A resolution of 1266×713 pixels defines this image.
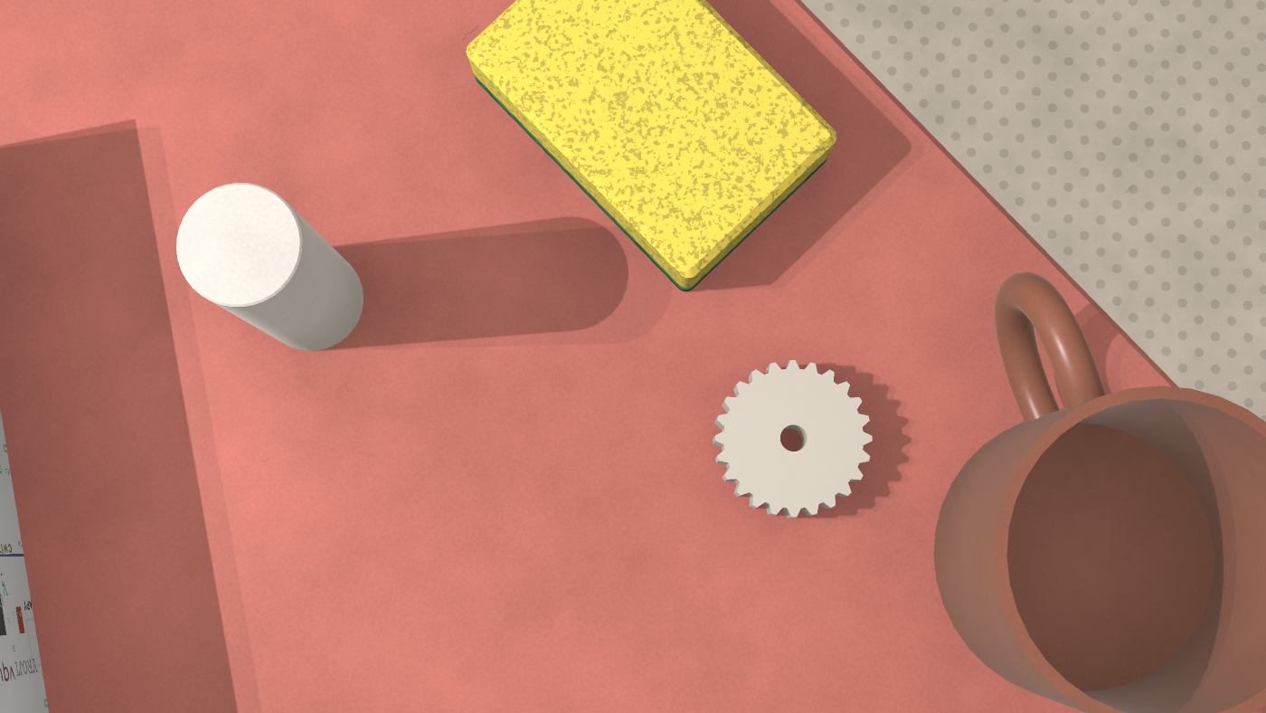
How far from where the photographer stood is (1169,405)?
1.297ft

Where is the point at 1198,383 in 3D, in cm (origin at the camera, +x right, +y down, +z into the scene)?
(38.7, 1.8, 111.4)

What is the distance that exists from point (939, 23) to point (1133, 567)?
75.6 cm

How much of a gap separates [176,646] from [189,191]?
129 mm

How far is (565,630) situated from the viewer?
1.488ft

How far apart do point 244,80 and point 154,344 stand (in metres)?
0.08

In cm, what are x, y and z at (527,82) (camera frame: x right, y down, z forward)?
(-2.9, -7.5, 44.4)

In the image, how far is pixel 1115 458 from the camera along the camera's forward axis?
1.491 ft

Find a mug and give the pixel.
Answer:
(1109,533)

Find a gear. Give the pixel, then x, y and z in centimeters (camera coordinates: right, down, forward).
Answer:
(817, 426), at (5.0, 1.9, 44.7)

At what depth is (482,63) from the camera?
0.45 meters

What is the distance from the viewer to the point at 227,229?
0.38 metres

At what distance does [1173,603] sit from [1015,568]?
0.04 metres

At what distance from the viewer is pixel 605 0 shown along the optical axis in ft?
1.47

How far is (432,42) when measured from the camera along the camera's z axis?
0.47 metres

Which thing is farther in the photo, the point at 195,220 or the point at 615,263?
the point at 615,263

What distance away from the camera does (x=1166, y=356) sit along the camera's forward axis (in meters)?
1.12

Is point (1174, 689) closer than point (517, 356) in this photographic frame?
Yes

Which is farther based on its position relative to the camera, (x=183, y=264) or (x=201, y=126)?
(x=201, y=126)
